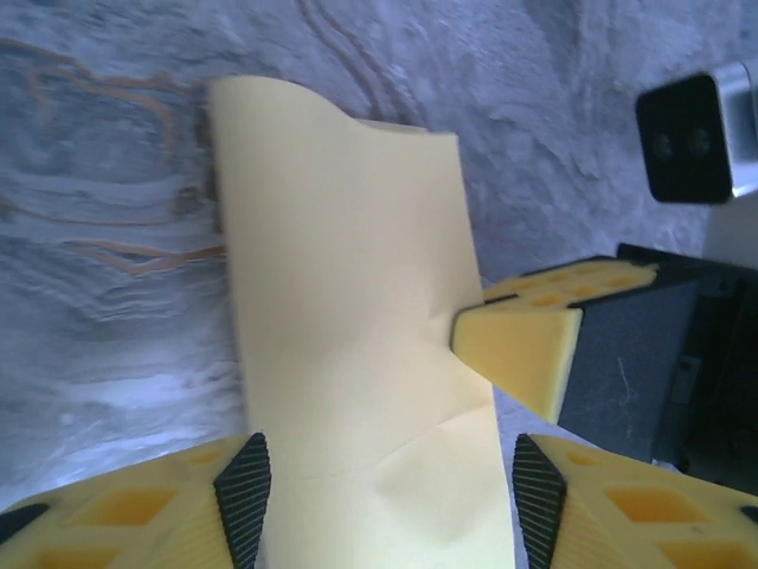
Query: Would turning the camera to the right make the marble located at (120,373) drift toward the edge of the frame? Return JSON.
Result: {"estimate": "yes"}
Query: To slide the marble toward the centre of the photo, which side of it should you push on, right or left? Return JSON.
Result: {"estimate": "left"}
